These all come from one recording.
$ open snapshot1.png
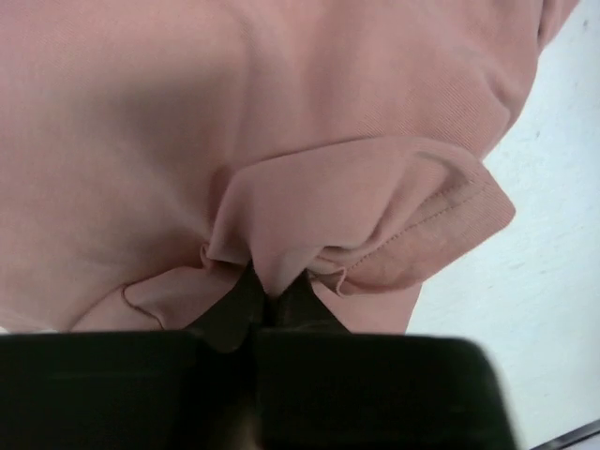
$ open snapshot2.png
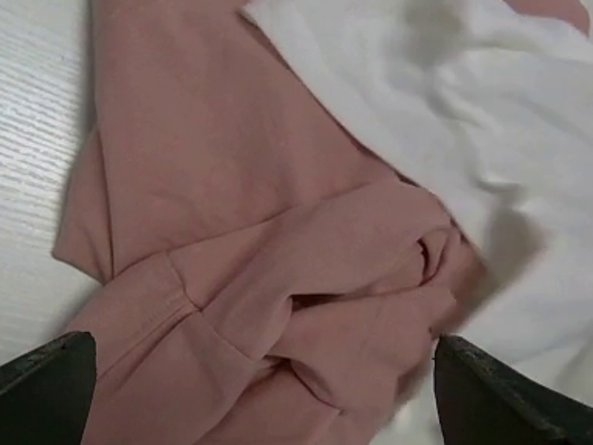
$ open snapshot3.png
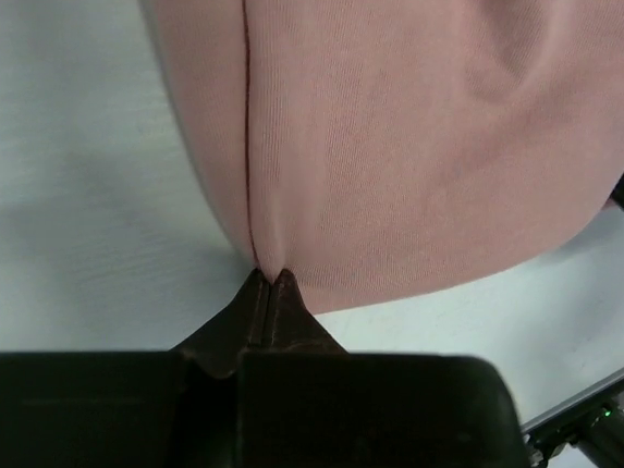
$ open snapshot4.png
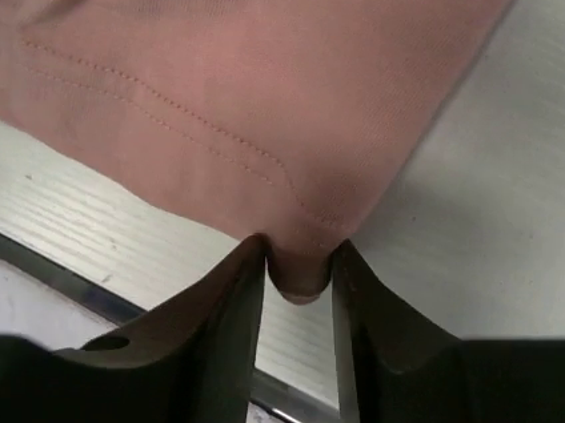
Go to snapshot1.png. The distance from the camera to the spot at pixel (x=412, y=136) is 14cm.
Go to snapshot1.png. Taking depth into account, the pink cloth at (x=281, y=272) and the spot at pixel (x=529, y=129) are 16cm apart.
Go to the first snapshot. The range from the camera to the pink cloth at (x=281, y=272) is 11cm.
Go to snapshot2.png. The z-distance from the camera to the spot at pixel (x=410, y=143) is 31cm.
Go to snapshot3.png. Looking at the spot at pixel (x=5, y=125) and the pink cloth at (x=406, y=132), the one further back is the pink cloth at (x=406, y=132).
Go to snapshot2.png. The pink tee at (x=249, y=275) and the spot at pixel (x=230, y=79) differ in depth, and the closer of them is the pink tee at (x=249, y=275).
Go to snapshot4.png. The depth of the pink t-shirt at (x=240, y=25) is 12cm.
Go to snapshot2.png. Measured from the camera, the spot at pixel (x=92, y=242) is 25cm away.
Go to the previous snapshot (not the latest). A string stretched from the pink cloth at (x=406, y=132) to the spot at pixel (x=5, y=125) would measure 11cm.
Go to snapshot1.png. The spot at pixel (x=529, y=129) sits 19cm from the camera.
